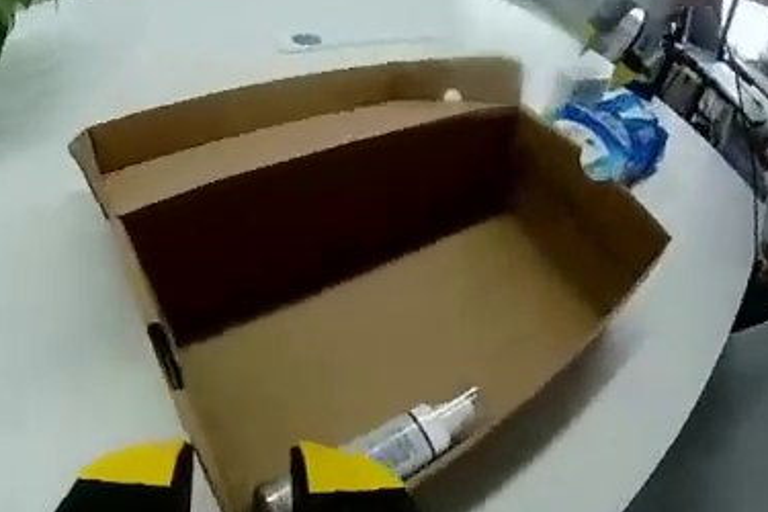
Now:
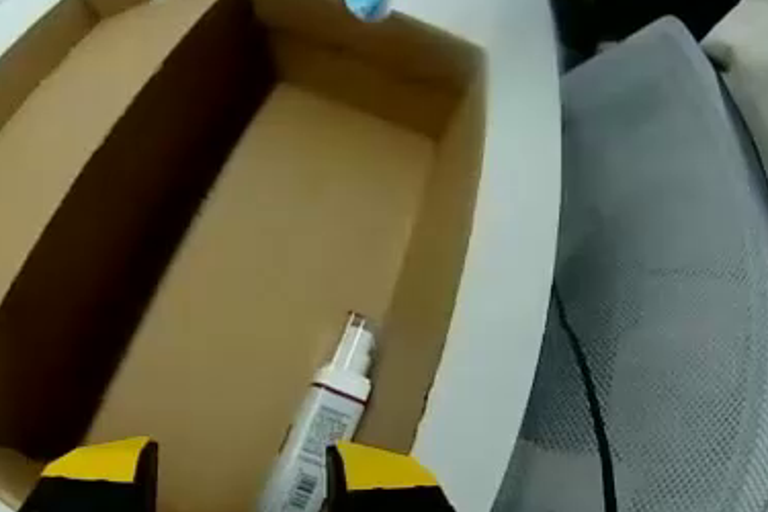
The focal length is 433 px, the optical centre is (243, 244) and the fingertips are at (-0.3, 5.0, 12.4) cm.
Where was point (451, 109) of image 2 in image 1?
[622, 289]
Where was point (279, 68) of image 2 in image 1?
[513, 202]
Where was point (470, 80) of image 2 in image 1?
[647, 265]
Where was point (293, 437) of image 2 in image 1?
[363, 441]
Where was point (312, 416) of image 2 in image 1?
[394, 437]
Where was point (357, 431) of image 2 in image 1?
[416, 476]
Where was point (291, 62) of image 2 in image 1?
[524, 202]
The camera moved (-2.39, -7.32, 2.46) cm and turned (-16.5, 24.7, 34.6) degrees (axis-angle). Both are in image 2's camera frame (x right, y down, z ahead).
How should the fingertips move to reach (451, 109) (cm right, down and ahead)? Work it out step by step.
In image 1: (622, 289)
Lens distortion: too large to triangulate
Estimated depth ≈ 24.9 cm
Right of the camera ≈ 13.6 cm
Down from the camera ≈ -8.8 cm
Offset = (right, down, depth) - fingertips = (13.6, -8.8, 24.9) - (-0.3, 5.0, 12.4) = (13.9, -13.8, 12.5) cm
Would the fingertips close on that exact spot? no
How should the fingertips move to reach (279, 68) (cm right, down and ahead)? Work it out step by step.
In image 1: (513, 202)
Lens distortion: too large to triangulate
Estimated depth ≈ 28.5 cm
Right of the camera ≈ 2.5 cm
Down from the camera ≈ -12.4 cm
Offset = (right, down, depth) - fingertips = (2.5, -12.4, 28.5) - (-0.3, 5.0, 12.4) = (2.8, -17.4, 16.1) cm
Would the fingertips close on that exact spot? no
